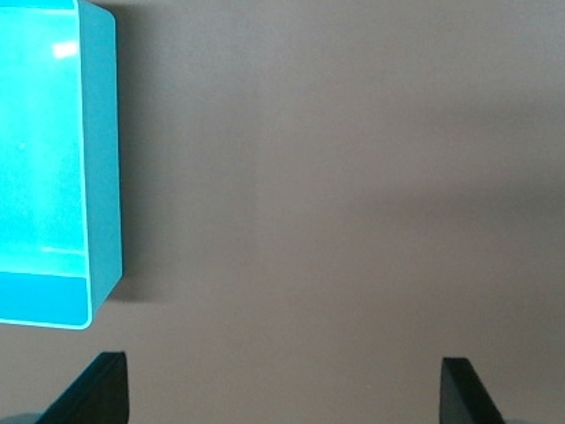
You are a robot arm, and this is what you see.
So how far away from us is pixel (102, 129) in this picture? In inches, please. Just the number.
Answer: 21.1
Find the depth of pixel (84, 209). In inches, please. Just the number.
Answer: 20.1
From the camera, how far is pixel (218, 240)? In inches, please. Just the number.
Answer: 24.1
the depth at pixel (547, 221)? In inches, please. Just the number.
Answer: 22.3
